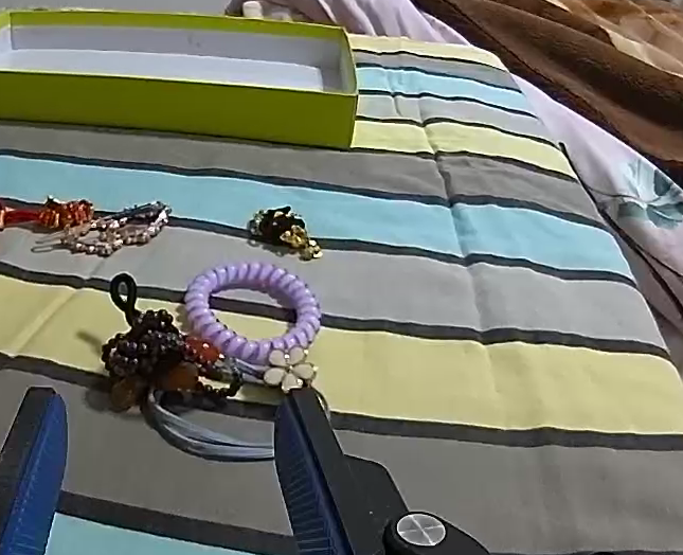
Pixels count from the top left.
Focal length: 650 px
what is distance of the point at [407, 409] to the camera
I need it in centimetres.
Estimated at 22.2 centimetres.

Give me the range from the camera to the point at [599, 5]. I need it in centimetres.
It's roughly 96.3 centimetres from the lens.

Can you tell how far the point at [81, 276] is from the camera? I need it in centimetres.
24.9 centimetres, roughly.

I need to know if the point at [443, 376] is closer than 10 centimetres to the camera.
Nope.

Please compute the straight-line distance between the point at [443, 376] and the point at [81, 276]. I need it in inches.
About 5.8 inches, straight-line.

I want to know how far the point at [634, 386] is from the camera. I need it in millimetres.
Maybe 246 millimetres.

